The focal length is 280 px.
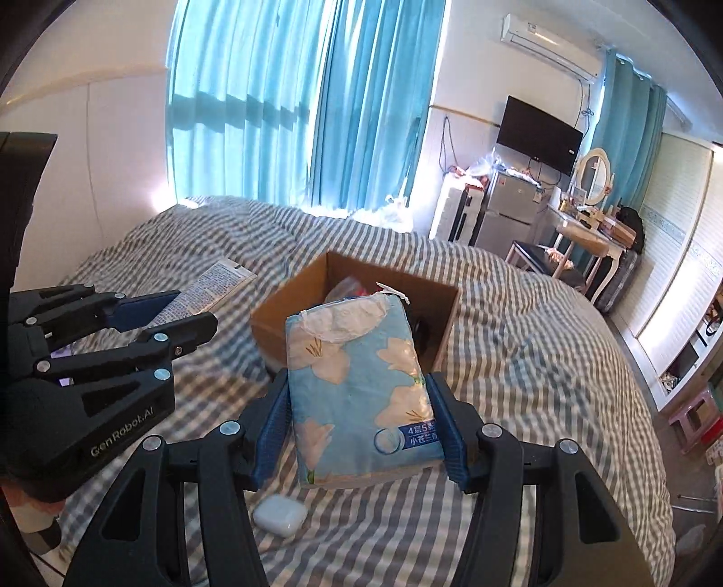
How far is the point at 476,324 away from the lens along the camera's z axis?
49.2 cm

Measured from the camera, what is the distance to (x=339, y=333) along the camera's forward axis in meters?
0.111

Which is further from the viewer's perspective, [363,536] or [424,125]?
[424,125]

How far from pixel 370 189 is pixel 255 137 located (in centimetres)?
123.8

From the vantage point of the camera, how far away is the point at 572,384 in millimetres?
334

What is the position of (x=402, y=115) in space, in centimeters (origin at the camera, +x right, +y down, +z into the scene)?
(33.6, -155.8, 190.4)

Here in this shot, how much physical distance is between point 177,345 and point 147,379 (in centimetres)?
3.9

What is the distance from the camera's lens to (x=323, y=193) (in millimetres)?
2395

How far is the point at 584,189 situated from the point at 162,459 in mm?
2783

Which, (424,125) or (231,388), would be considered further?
(424,125)

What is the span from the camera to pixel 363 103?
1.862 meters

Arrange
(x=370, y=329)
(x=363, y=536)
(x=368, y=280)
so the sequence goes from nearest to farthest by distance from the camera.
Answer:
(x=370, y=329)
(x=363, y=536)
(x=368, y=280)

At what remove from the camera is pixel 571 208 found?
67.04 inches

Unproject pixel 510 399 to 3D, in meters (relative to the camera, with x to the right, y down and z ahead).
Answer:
(0.209, 0.134, 0.335)

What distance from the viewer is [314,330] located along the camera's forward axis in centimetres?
11.3

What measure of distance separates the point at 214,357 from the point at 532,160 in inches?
97.57

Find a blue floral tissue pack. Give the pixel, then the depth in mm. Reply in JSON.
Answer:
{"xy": [357, 389], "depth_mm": 97}

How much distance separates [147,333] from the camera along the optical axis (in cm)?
10.3
